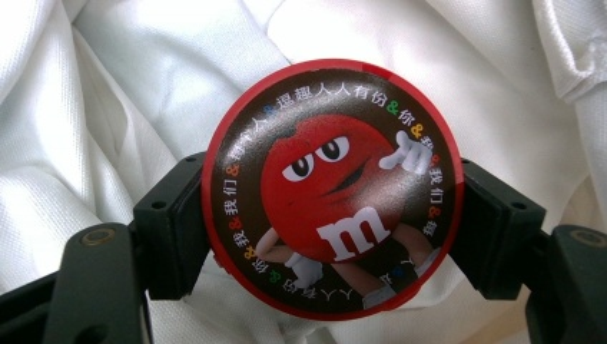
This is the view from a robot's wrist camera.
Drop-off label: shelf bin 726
Question: So is the surface at (287, 234) further from the camera than 6 inches, would you say? Answer yes or no.
Answer: No.

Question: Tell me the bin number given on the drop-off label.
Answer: The drop-off label gives bin number 726.

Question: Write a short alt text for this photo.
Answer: A black gripper holds a round, red-rimmed M&M's container with a red cartoon character on it above rumpled white cloth.

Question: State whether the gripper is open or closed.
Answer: Closed around a round object

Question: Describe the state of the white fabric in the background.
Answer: The white fabric is rumpled, with loose folds and creases.

